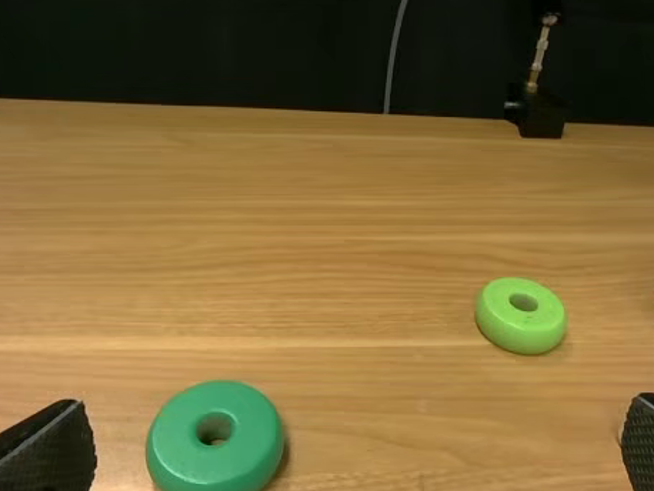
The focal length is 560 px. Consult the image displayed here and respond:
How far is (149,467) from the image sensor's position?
0.23 meters

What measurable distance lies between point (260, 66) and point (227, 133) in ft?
0.59

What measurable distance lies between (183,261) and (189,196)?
3.43 inches

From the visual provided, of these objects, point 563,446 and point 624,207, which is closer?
point 563,446

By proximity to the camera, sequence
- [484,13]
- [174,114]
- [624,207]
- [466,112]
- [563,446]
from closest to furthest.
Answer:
[563,446]
[624,207]
[174,114]
[484,13]
[466,112]

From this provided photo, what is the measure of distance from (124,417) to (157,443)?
4.2 centimetres

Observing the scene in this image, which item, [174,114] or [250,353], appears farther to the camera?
[174,114]

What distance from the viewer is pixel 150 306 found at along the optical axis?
1.093ft

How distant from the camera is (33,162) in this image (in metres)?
0.47

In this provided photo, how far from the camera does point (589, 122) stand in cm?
75.6

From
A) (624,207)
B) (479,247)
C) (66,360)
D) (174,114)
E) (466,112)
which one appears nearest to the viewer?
(66,360)

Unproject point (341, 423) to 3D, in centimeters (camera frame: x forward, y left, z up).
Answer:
(27.1, -0.7, -8.5)

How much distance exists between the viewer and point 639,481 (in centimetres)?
7.7

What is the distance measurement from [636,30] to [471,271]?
52.3cm

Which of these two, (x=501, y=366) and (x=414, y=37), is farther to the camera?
(x=414, y=37)

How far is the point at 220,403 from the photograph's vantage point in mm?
252

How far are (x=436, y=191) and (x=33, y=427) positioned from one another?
1.384ft

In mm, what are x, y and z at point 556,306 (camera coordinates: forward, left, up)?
(322, -134, -36)

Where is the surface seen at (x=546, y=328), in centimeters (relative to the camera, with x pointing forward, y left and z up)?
(30.7, -12.2, -4.7)

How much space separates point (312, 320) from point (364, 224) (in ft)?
0.38

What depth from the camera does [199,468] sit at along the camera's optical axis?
22.6 cm

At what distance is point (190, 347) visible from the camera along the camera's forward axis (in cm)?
30.8

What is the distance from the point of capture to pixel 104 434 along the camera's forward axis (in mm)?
259
